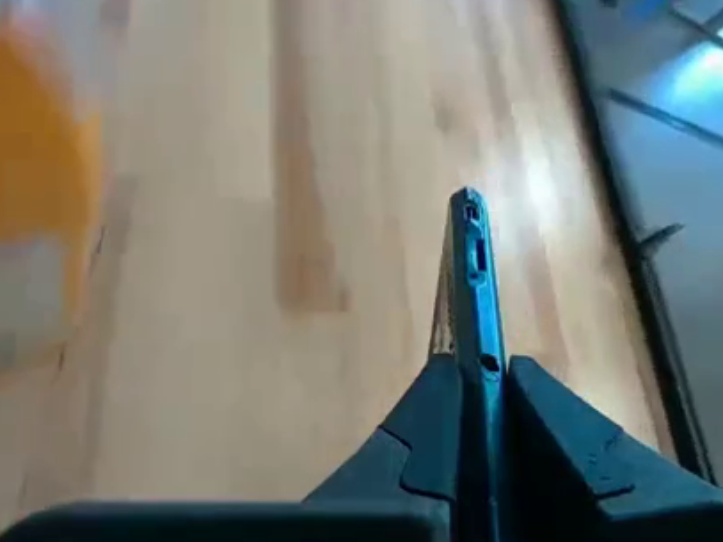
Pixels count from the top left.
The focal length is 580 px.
**Question:** What is the depth value of pixel (686, 263)?
Options: 199.1 centimeters | 101.5 centimeters
**Answer:** 199.1 centimeters

**Question:** what depth is pixel (292, 400) at
Options: 33.2 centimeters | 15.1 centimeters | 3.1 centimeters | 6.9 centimeters
**Answer:** 33.2 centimeters

**Question:** Where along the depth axis is pixel (544, 68), counting from the camera?
Options: 620.6 centimeters | 130.1 centimeters | 59.5 centimeters | 284.1 centimeters
**Answer:** 59.5 centimeters

